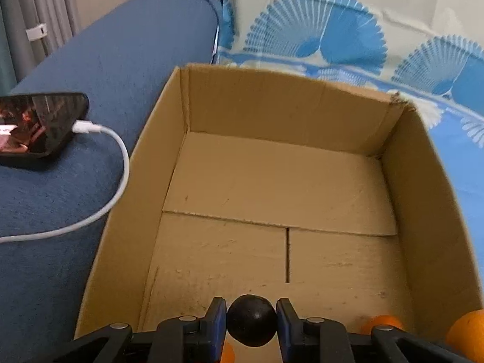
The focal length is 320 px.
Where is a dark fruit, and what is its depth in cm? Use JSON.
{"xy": [251, 326], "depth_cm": 13.3}
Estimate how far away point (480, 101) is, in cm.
53.2
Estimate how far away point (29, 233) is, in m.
0.17
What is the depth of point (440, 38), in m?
0.46
